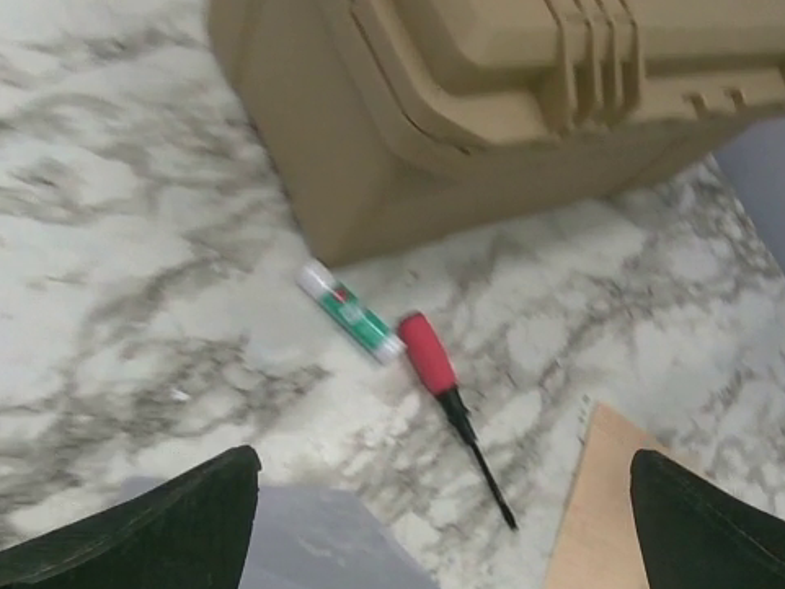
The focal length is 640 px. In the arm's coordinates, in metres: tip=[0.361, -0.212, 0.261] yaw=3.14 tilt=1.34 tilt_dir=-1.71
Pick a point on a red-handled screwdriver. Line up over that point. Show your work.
Red-handled screwdriver: at (428, 358)
Going straight down, the gripper lands at: (238, 582)
Offset right in the picture ≈ 0.099 m
Offset up in the picture ≈ 0.149 m
Picture right, in the arm's axes = (cos(yaw), sin(yaw)) = (cos(3.14), sin(3.14)) = (-1.000, 0.002)
Picture up, in the arm's axes = (-sin(yaw), cos(yaw)) = (-0.002, -1.000)
Move = offset right × picture right + offset up × picture up = 0.099 × (-1.000, 0.002) + 0.149 × (-0.002, -1.000) = (-0.099, -0.149) m
New position = tip + move = (0.361, -0.212) + (-0.099, -0.149) = (0.262, -0.361) m
Distance to move = √((-0.099)² + (-0.149)²) = 0.179 m
Already lined up (within 0.02 m)? 0.179 ≥ 0.02, so no
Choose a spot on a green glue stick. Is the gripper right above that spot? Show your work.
Green glue stick: at (338, 301)
Going straight down, the gripper lands at: (238, 582)
Offset right in the picture ≈ 0.034 m
Offset up in the picture ≈ 0.174 m
Picture right, in the arm's axes = (cos(yaw), sin(yaw)) = (cos(3.14), sin(3.14)) = (-1.000, 0.002)
Picture up, in the arm's axes = (-sin(yaw), cos(yaw)) = (-0.002, -1.000)
Move = offset right × picture right + offset up × picture up = 0.034 × (-1.000, 0.002) + 0.174 × (-0.002, -1.000) = (-0.034, -0.174) m
New position = tip + move = (0.361, -0.212) + (-0.034, -0.174) = (0.327, -0.386) m
Distance to move = √((-0.034)² + (-0.174)²) = 0.177 m
Lined up (within 0.02 m)? 0.177 ≥ 0.02, so no
